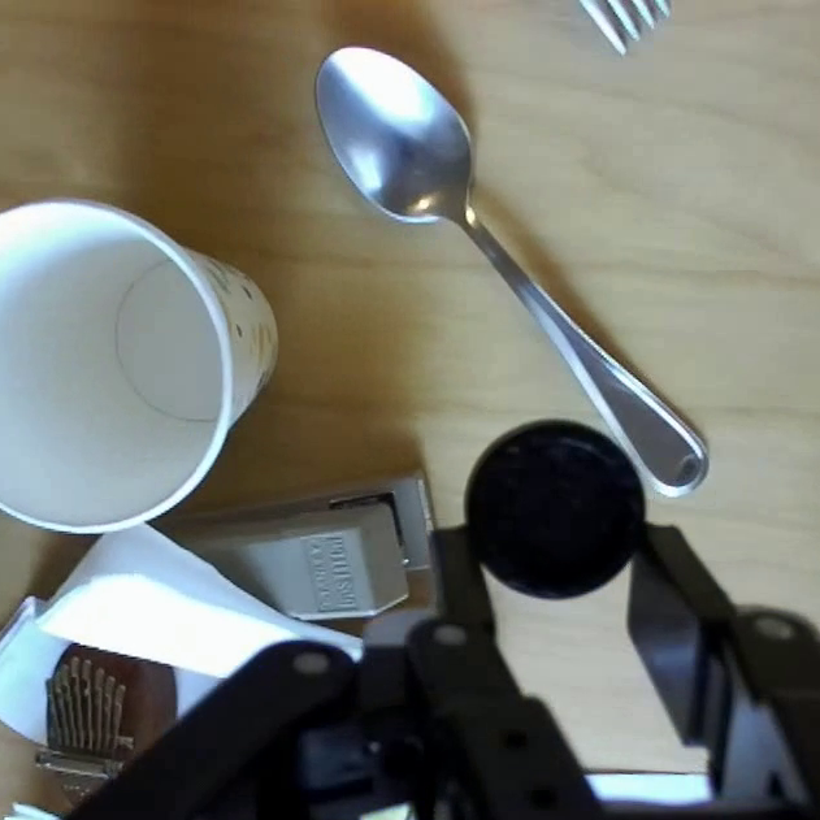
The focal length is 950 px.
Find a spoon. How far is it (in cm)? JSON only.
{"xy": [398, 134], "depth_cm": 32.2}
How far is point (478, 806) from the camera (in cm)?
8.8
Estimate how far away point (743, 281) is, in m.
0.330
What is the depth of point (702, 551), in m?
0.353
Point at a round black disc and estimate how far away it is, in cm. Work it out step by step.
Position in the image: (554, 498)
Edge pixels: (554, 421), (554, 598)
Span in pixels = 598 - 421 = 177 px
True span ≈ 3.2 cm
Distance from the camera = focal length · true span / span in pixels = 950 · 3.2 / 177 = 17.2 cm
